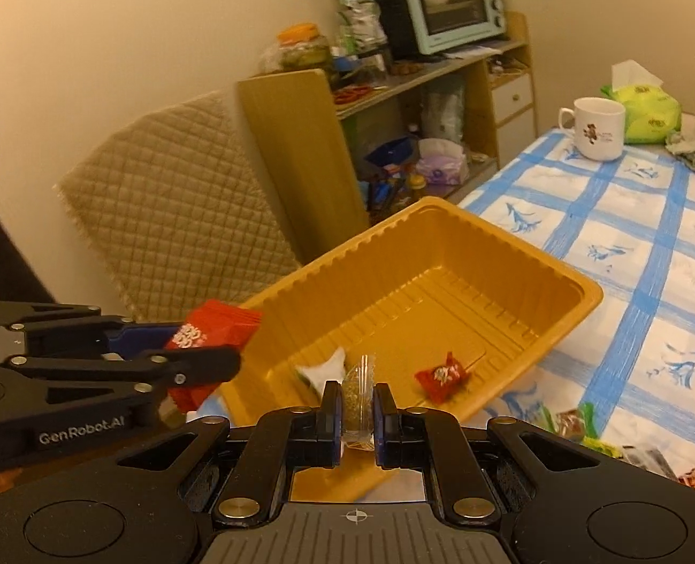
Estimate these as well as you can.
How far away from the viewer does pixel (201, 447) sit? Give it in m. Reply in plain English.
=> 0.074 metres from the camera.
Estimate the camera's range to pixel (596, 55). Give it in m. Reply in plain English.
=> Approximately 0.962 metres.
camera to pixel (596, 68) distance pls
Give it in m. Reply in plain English.
=> Around 0.991 metres.
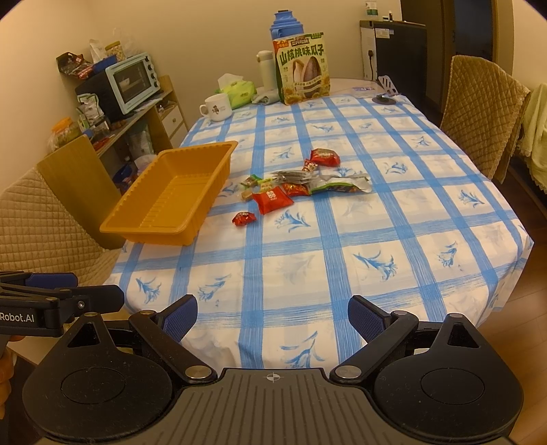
How far away from the viewer does pixel (308, 334) sit? Give it in m. Reply in plain English.
=> 0.290 metres from the camera.
Estimate the camera's range to pixel (152, 38). Give it in m. Reply in plain English.
=> Approximately 1.088 metres.
camera to pixel (217, 262) distance pls
Give it in m. Reply in plain English.
=> Around 0.391 metres.
